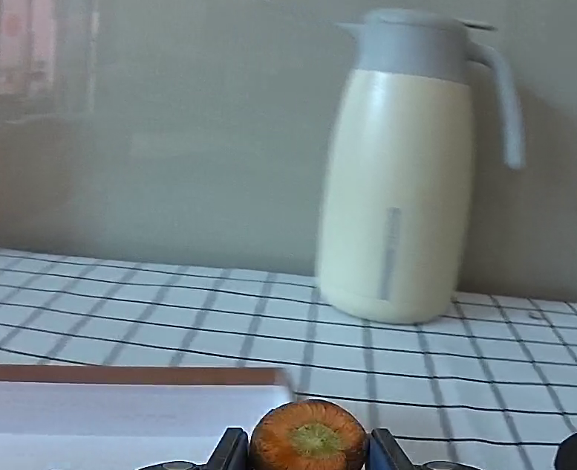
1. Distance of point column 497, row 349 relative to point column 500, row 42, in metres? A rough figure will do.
I get 0.31 m.
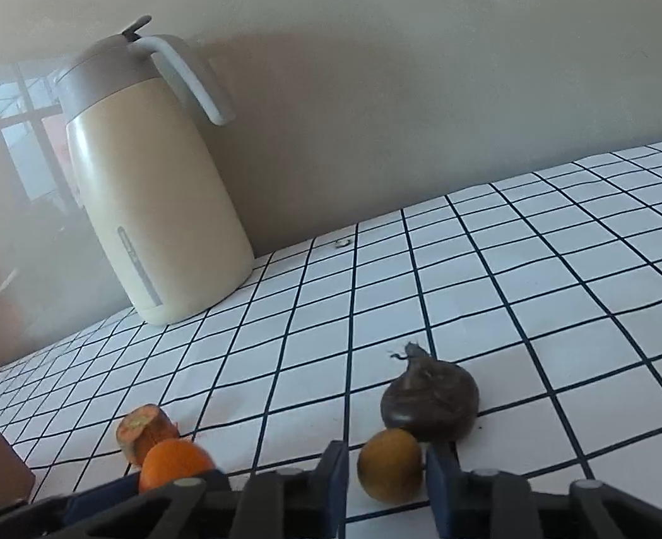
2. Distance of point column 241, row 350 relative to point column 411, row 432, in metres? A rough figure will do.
I get 0.18 m.
